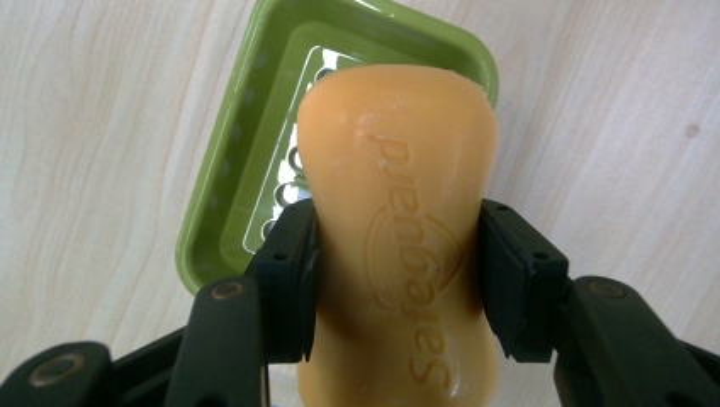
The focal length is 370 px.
What's the distance from my viewpoint to the orange soap bar at column 399, row 229 in cm? Leave out the unit. 7.5
What's the depth to the spot at column 286, row 97 in cm? Leave out the unit. 15.3
please estimate depth for the spot at column 659, row 182
Give it in cm. Leave out the unit. 16.8
Which one is deeper in the image, the spot at column 196, row 138 or the spot at column 467, row 297? spot at column 196, row 138
Depth of the spot at column 252, row 109 from the viewer in cm? Leave out the unit. 14.1
How far back from the lens is the spot at column 680, row 253 in cm? Leave out the unit. 17.2
Can you tell how far the spot at column 669, row 26 is from the camera in cm? Leave out the unit. 16.1
